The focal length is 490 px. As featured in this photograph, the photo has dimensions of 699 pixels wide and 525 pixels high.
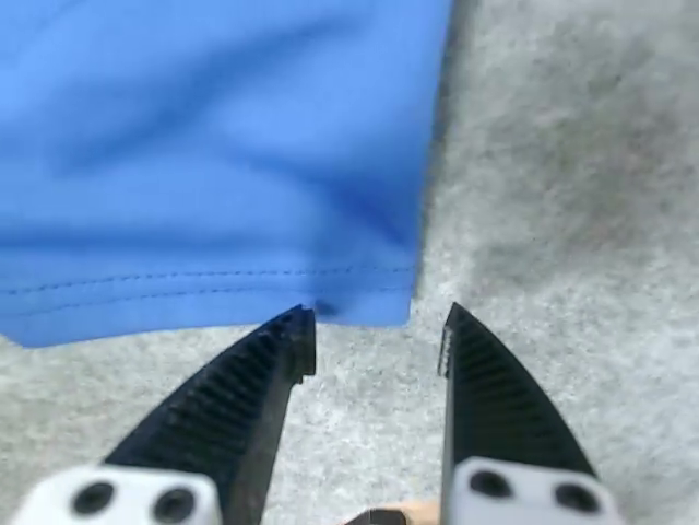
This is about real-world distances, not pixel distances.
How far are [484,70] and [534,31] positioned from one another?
0.01 m

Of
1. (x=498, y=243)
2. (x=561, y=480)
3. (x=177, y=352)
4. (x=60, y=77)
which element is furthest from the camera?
(x=177, y=352)

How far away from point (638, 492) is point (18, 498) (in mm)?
239

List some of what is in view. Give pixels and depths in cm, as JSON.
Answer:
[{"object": "blue shirt", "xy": [217, 143], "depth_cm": 10.5}]

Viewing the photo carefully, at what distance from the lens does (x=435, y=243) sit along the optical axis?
0.12 meters

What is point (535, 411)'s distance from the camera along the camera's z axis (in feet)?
0.30

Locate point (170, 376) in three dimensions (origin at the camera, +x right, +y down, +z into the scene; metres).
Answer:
(-0.052, 0.036, 0.150)

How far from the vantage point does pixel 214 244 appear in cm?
12.0

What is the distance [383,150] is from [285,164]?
2.1cm

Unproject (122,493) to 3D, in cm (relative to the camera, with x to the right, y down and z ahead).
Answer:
(-3.2, 3.5, 7.3)

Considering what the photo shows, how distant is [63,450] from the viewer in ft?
0.58

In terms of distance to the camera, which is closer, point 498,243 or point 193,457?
point 193,457

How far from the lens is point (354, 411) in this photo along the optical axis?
158 millimetres

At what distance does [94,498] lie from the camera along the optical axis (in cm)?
7.4

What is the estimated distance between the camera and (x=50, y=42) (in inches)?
3.64

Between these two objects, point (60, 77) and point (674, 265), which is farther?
point (674, 265)

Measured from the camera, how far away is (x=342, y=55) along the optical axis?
9.3 cm

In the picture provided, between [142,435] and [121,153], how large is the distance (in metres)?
0.06
